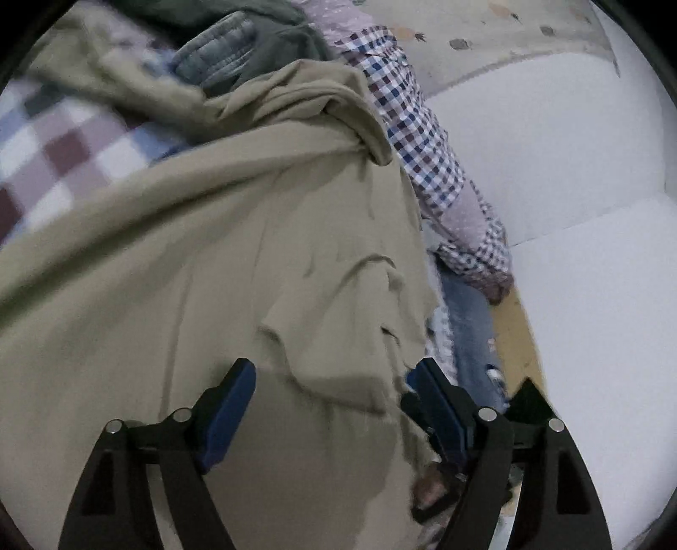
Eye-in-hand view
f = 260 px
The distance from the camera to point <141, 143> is 3.5 in.
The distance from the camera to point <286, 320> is 6.0 in.
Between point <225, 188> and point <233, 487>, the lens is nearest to point <233, 487>.
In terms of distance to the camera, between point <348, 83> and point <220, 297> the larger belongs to point <348, 83>.
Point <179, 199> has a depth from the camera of 4.1 in.
